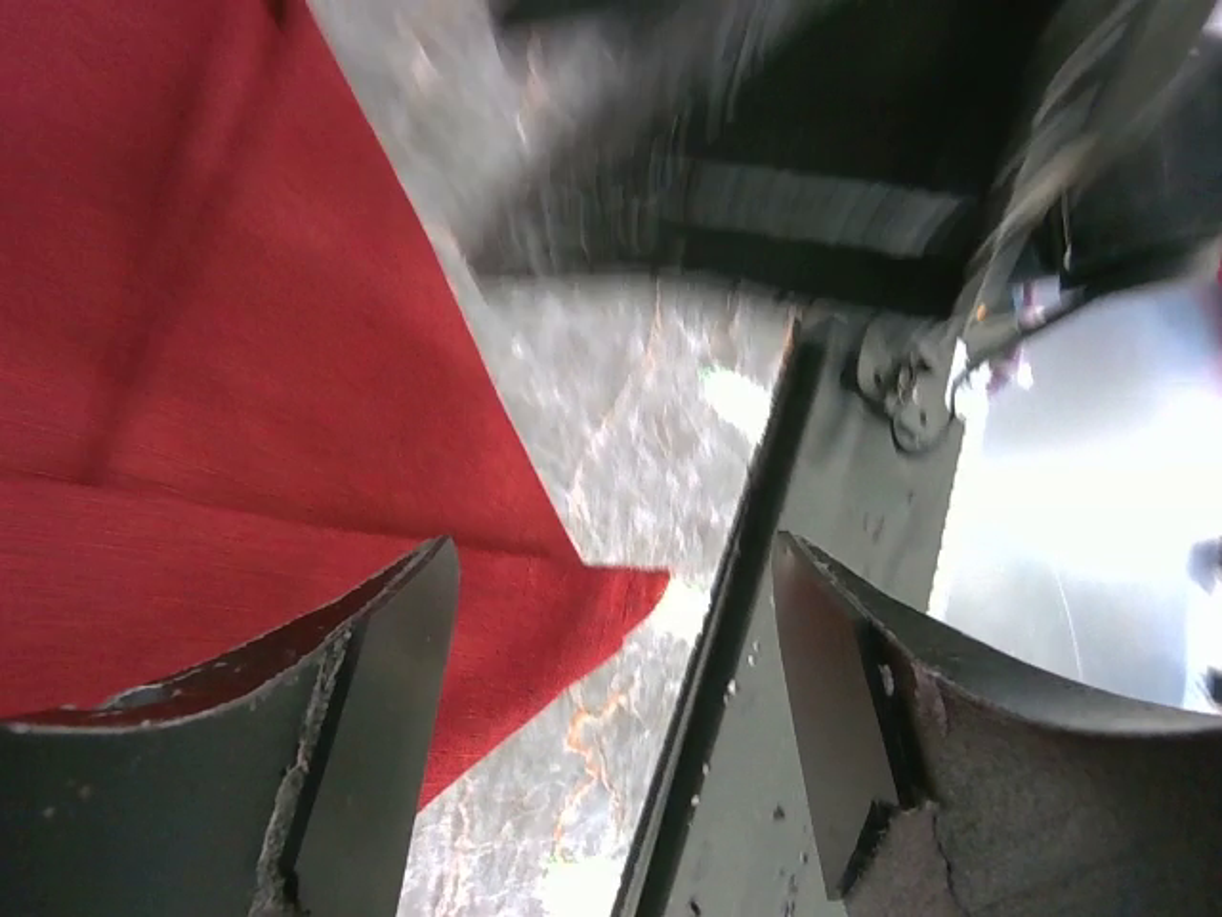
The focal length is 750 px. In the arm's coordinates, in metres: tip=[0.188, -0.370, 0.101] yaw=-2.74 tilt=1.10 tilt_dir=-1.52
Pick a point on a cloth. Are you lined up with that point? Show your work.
Cloth: pixel (249, 396)
Where the gripper would land, going straight down: (440, 552)
Gap right in the image ~ -0.056 m
Gap up in the image ~ 0.040 m
Image right, in the arm's axes = (cos(yaw), sin(yaw)) = (cos(-2.74), sin(-2.74)) = (-0.920, -0.391)
Image up, in the arm's axes = (-sin(yaw), cos(yaw)) = (0.391, -0.920)
Move = gap right * image right + gap up * image up = -0.056 * (-0.920, -0.391) + 0.040 * (0.391, -0.920) = (0.067, -0.015) m
Target = tip + move = (0.188, -0.370) + (0.067, -0.015) = (0.255, -0.385) m
Length of the move = sqrt(0.067**2 + (-0.015)**2) = 0.069 m
Lined up (within 0.02 m)? 0.069 >= 0.02, so no
